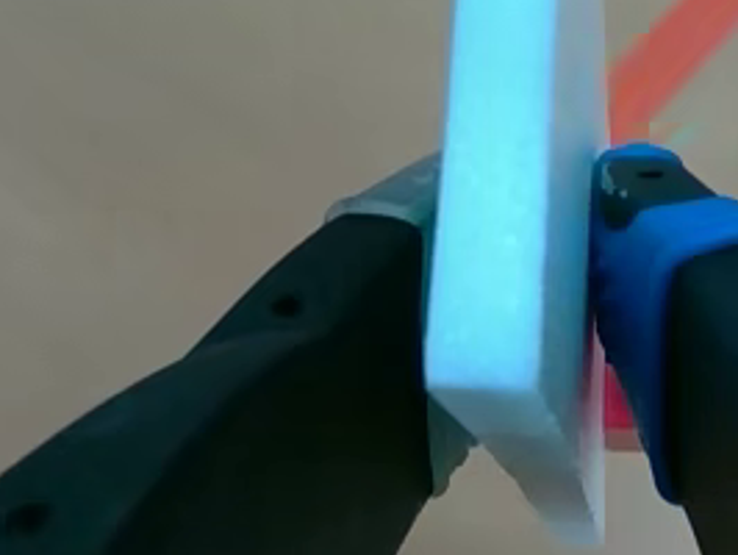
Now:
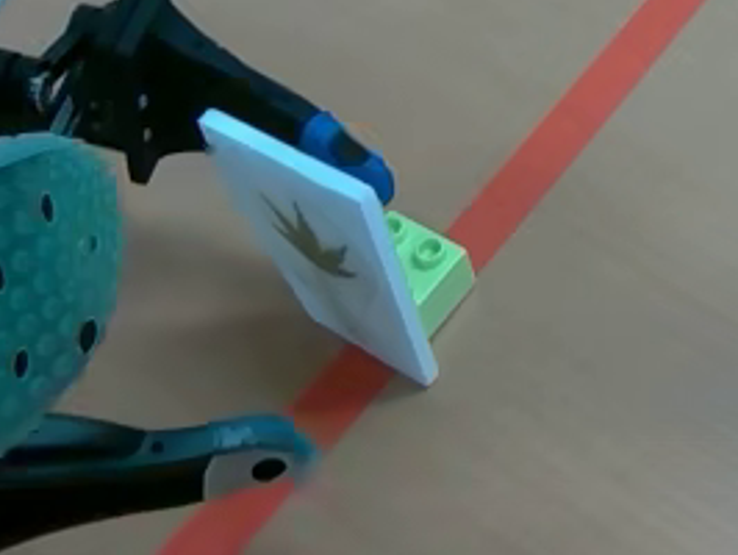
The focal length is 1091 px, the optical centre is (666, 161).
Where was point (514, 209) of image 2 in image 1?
hidden
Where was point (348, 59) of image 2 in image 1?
[144, 141]
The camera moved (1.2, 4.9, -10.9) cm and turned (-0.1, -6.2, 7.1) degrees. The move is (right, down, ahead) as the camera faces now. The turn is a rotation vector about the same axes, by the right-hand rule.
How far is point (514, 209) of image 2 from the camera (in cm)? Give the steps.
Same point in image 1: hidden, so can't triangulate
Depth ≈ 37.3 cm
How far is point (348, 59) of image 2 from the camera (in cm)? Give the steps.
Same point in image 1: (144, 141)
Lens distortion: small
Without the rotation = (144, 141) rotated by (0.1, 6.2, -7.1) degrees = (284, 195)
Parallax in y = 195 − 59 = 136 px
Pixels from centre = 195 − 161 = 34 px
Depth = (focal length × move down − pixels from centre × move ahead) ÷ parallax = (1091 × 4.9 − 34 × (-10.9)) ÷ 136 = (5345.9 − (-370.6)) ÷ 136 = 5716.5 ÷ 136 = 42.0 cm
